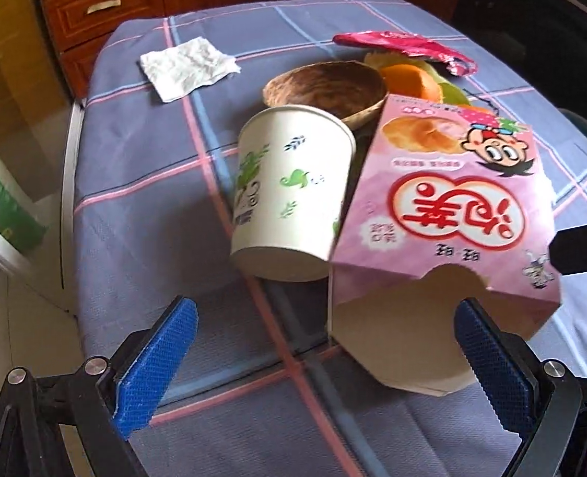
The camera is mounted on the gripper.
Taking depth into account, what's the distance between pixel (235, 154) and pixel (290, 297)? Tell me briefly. Going straight from pixel (235, 154) to pixel (290, 297) covers 0.12 m.
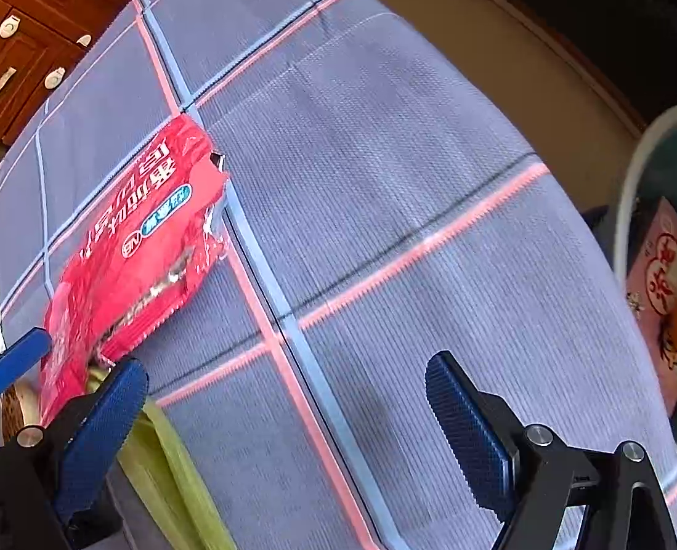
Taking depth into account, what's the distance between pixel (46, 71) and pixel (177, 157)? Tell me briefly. Going straight from pixel (46, 71) to pixel (177, 157) covers 1.05 m.
